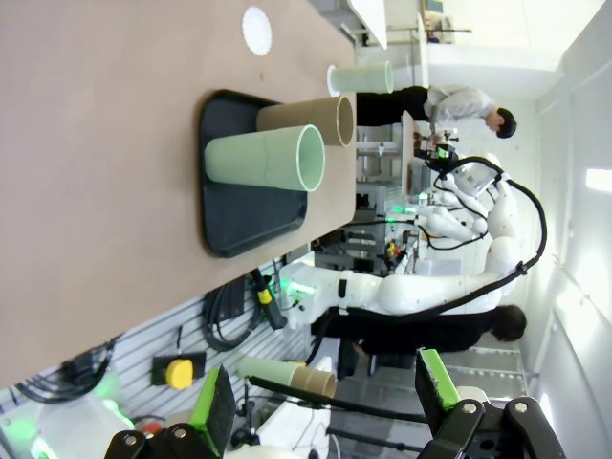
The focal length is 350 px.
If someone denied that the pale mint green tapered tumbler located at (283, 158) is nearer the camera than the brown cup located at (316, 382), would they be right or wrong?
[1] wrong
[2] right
[1] wrong
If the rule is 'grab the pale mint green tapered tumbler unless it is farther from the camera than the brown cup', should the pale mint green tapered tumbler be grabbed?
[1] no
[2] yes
[2] yes
